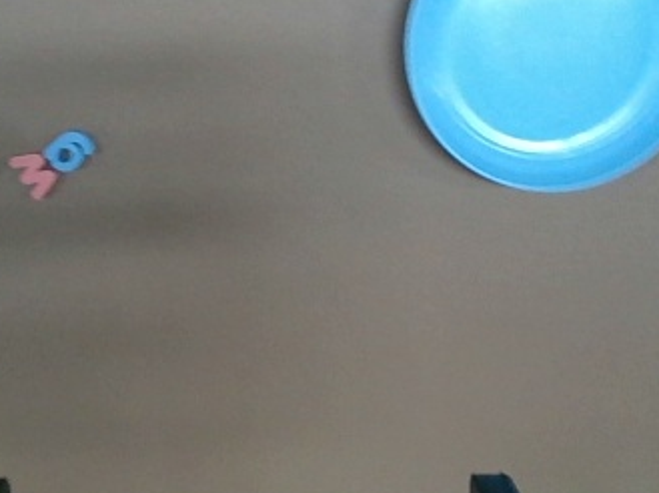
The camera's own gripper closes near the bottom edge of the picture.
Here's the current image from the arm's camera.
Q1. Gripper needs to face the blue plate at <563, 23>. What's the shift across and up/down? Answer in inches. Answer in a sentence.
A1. To center the blue plate at <563, 23> on the tool axis, the gripper moves 7.6 in to the right and 5.5 in up.

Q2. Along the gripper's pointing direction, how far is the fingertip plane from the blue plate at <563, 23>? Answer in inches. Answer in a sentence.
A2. Projected onto the approach axis, the distance from the fingertips to the blue plate at <563, 23> comes to 14.4 in.

